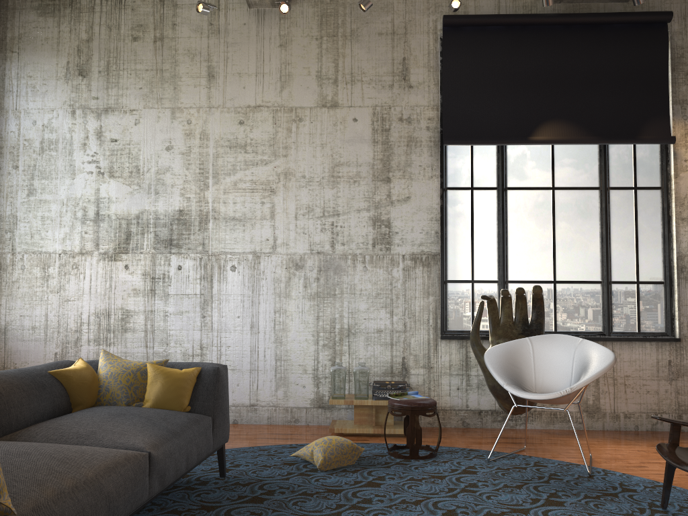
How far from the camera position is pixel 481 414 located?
635 cm

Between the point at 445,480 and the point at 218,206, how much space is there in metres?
3.89

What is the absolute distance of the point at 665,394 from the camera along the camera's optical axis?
20.6ft

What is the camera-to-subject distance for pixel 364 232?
654cm

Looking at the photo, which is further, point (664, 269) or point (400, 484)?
point (664, 269)

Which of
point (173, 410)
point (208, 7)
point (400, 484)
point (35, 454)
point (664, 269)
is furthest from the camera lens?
point (664, 269)

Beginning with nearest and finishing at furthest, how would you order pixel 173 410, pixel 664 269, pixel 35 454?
1. pixel 35 454
2. pixel 173 410
3. pixel 664 269

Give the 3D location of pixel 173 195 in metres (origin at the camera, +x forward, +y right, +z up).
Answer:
(6.67, -1.92, 0.92)

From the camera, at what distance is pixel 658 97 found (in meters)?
6.47

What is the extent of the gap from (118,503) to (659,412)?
18.7ft

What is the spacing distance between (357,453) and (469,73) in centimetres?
430

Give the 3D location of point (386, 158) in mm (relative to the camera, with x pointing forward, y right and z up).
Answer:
(6585, 472, 1308)

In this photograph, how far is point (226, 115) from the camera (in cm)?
670

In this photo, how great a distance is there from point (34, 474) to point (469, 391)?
485 cm

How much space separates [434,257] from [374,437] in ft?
6.62

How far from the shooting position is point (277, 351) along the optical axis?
21.3 ft

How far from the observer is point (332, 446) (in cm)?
460

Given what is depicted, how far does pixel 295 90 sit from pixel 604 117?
134 inches

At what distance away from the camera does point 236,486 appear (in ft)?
13.3

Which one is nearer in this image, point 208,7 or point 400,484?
point 400,484

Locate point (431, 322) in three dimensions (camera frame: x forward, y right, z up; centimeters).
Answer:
(644, 95, -49)

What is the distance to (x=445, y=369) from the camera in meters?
6.40
